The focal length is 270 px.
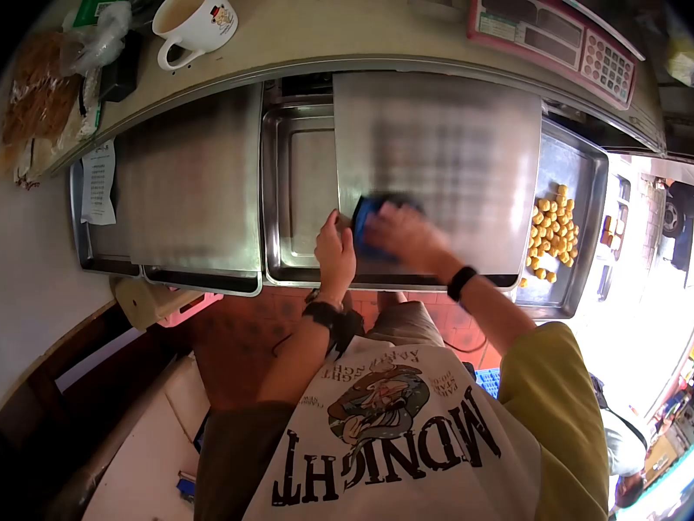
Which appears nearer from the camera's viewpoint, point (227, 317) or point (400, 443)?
point (400, 443)

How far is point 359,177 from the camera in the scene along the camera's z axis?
46.4cm

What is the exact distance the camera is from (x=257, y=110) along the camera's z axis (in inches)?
16.24

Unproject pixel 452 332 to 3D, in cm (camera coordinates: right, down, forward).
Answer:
(57.0, 39.1, 132.6)

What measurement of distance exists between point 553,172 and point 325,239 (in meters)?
0.702

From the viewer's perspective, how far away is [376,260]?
0.512 m

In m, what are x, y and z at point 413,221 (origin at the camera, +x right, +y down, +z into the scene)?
(0.120, -0.071, 0.473)

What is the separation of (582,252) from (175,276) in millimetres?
1272

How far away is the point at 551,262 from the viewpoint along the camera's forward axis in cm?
65.8

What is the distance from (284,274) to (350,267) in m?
0.219

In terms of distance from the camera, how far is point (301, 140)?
0.533 m

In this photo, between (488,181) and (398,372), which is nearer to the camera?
(398,372)

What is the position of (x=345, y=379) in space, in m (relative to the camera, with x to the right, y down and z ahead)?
(-0.003, 0.166, 0.346)

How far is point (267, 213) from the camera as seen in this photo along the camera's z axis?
55.6cm

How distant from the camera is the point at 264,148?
0.509 metres

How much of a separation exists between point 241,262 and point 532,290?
0.849 m

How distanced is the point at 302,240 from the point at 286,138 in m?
0.238

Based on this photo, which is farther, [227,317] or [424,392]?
[227,317]

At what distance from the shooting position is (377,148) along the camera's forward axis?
43.5cm

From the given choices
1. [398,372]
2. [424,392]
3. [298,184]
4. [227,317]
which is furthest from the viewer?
[227,317]

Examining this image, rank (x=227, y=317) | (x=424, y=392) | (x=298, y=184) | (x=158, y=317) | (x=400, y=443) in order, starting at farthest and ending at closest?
1. (x=227, y=317)
2. (x=158, y=317)
3. (x=298, y=184)
4. (x=424, y=392)
5. (x=400, y=443)

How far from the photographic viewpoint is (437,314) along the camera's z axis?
134.2 cm

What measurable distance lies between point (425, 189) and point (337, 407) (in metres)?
0.382
